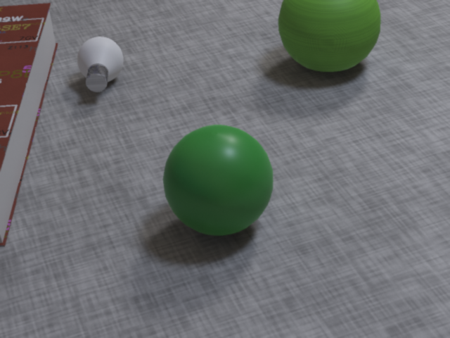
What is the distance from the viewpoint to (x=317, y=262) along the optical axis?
0.45 meters

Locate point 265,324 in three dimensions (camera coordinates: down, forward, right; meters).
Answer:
(0.072, 0.421, 0.019)

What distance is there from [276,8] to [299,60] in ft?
0.38

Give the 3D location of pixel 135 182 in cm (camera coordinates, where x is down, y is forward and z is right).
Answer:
(0.8, 52.0, -5.1)

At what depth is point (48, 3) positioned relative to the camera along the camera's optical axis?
65.1cm

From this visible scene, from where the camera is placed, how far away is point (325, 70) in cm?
59.6

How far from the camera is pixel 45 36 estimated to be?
0.63 m

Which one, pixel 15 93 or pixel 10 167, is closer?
pixel 10 167

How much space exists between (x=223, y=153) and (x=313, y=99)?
15.6 centimetres

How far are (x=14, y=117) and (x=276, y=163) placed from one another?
0.15 m

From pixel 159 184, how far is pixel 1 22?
197 millimetres

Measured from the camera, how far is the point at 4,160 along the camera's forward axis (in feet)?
1.63

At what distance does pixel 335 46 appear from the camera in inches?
22.67

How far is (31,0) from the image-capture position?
0.74 meters

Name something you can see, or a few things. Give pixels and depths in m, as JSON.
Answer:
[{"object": "bulb", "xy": [100, 62], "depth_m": 0.595}]

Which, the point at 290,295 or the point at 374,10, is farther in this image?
the point at 374,10

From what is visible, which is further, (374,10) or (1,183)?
(374,10)

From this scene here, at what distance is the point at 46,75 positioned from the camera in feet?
2.06
